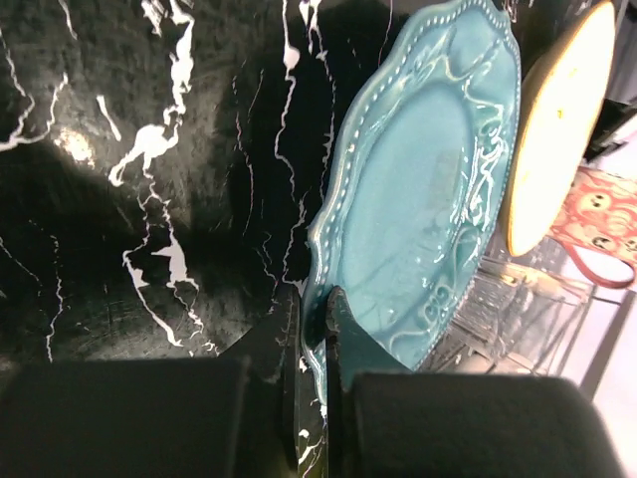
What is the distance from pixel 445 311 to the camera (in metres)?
0.248

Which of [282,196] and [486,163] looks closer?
[282,196]

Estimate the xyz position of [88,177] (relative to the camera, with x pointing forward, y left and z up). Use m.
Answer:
(0.100, 0.060, 0.017)

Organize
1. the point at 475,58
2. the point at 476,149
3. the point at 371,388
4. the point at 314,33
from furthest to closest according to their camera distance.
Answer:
the point at 476,149
the point at 475,58
the point at 314,33
the point at 371,388

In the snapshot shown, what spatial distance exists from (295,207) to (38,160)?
0.289 ft

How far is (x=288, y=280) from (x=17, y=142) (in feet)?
0.352

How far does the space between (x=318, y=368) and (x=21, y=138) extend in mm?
104

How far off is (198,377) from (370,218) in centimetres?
15.2

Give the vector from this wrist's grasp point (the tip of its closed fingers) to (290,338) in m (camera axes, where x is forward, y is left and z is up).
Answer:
(-0.048, 0.006, -0.005)

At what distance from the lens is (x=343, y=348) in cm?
8.6

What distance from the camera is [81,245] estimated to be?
10.4 centimetres

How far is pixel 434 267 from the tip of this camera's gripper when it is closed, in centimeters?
12.0

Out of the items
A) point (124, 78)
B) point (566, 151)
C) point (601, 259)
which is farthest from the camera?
point (601, 259)

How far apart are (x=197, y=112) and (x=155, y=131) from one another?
1.4cm

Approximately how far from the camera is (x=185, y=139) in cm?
11.5

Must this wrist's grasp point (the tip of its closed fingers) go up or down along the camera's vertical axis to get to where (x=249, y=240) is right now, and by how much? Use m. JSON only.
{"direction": "up", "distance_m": 0.020}

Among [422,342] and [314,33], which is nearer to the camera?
[314,33]

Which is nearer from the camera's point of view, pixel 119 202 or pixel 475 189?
pixel 119 202

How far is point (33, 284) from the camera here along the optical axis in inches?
3.89

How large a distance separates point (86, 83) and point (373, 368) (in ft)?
0.305

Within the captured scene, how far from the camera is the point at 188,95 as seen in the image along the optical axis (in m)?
0.111

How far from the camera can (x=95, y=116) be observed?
0.315ft

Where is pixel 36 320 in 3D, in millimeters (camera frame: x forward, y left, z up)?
(102, 76, -21)

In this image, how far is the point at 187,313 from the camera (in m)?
0.138

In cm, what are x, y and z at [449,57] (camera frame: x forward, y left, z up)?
(16.6, -5.6, 8.0)

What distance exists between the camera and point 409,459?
0.131 ft

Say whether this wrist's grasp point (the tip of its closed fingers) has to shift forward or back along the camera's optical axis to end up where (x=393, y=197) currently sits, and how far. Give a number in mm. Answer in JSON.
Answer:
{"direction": "forward", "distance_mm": 46}
